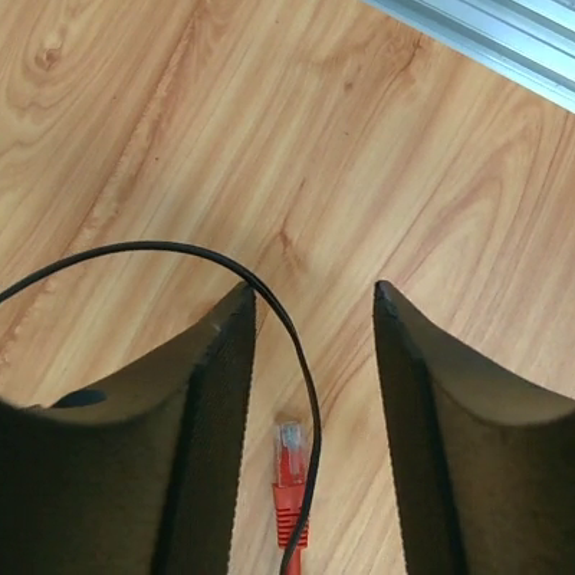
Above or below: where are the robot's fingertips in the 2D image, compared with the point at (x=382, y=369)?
above
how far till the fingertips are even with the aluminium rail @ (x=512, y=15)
approximately 136 millimetres
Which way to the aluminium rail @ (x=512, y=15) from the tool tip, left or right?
right
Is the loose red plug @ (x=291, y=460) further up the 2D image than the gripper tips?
no
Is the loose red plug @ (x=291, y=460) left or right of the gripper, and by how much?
9 millimetres to the left
